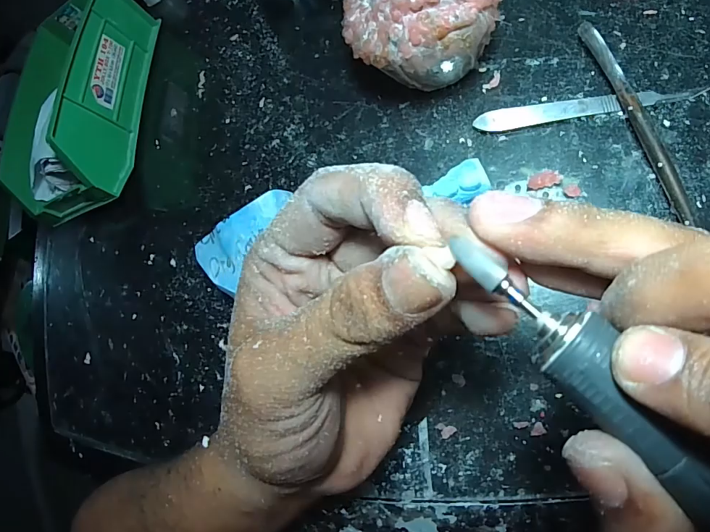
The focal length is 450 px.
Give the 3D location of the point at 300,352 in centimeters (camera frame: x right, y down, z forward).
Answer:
(-1.5, 2.3, 11.6)

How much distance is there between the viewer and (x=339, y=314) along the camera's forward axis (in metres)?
0.11

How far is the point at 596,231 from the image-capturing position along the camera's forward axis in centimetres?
8.2

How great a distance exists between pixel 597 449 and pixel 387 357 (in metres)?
0.10

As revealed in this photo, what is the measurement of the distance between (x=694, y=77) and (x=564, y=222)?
0.655 ft

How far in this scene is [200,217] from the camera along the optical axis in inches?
11.01

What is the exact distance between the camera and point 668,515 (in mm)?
63

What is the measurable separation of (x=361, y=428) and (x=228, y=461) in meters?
0.06

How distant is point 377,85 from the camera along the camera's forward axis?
0.809 ft

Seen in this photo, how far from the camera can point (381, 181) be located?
10.7 cm

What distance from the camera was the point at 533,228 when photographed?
3.37 inches

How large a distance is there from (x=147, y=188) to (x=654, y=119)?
1.091 ft

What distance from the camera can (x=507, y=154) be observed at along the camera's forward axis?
216 millimetres

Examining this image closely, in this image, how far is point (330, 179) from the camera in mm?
121

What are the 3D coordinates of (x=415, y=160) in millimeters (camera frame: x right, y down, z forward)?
(31, -57, 234)

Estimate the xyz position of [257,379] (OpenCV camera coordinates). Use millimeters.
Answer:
(-28, 31, 120)
